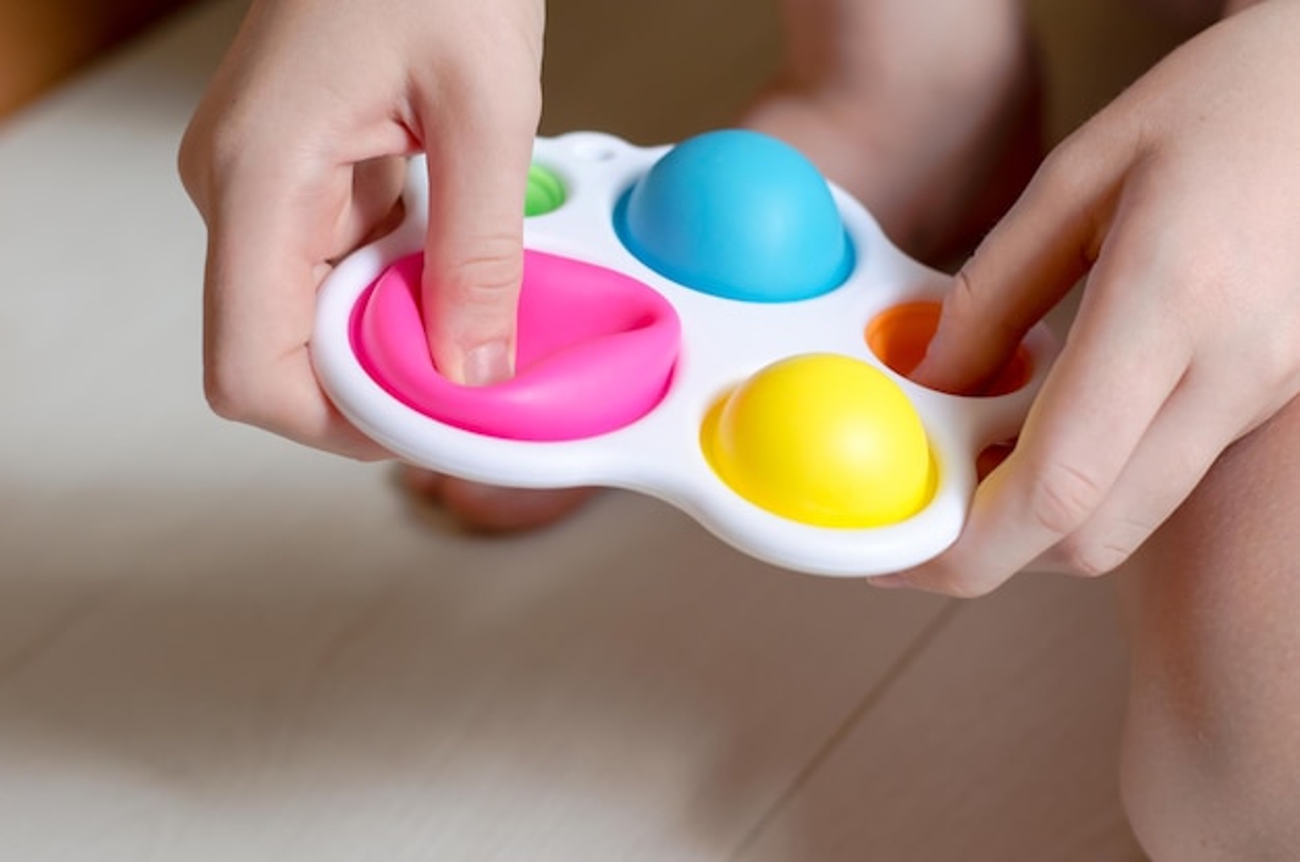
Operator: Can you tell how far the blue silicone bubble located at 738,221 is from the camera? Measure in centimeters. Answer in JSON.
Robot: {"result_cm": 46.3}
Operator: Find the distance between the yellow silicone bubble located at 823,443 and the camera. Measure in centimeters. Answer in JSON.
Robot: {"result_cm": 41.4}
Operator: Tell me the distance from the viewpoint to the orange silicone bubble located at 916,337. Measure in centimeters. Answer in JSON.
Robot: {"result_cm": 46.6}
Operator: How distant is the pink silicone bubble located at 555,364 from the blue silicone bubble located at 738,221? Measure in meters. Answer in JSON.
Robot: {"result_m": 0.052}
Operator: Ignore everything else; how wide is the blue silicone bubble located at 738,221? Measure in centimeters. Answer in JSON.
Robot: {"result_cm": 4.2}
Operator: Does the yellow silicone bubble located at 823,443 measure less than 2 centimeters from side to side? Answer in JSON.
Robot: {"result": false}
